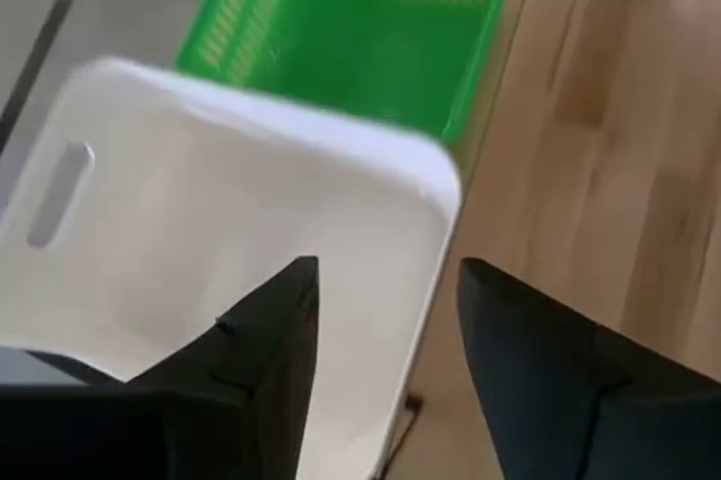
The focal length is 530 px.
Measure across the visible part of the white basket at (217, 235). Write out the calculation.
Physical size ~ 21.2 cm
Opposite edges: (20, 182), (421, 329)
Size in pixels = sqrt((421 - 20)**2 + (329 - 182)**2) = 427 px
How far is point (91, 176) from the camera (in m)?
0.279
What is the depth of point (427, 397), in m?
0.397
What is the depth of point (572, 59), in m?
0.441
